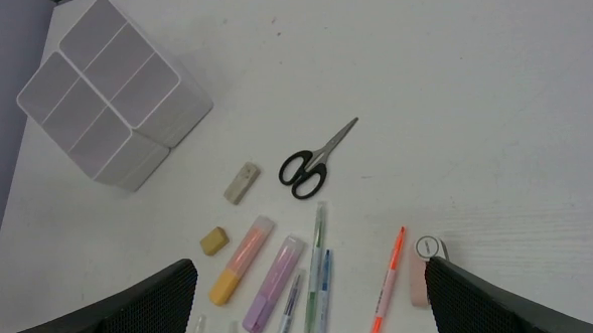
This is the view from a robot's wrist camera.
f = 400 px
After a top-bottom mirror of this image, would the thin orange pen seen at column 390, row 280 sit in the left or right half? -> right
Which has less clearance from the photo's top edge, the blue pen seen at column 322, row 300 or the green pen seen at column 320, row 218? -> the green pen
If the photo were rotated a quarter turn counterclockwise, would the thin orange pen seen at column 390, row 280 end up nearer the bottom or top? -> top
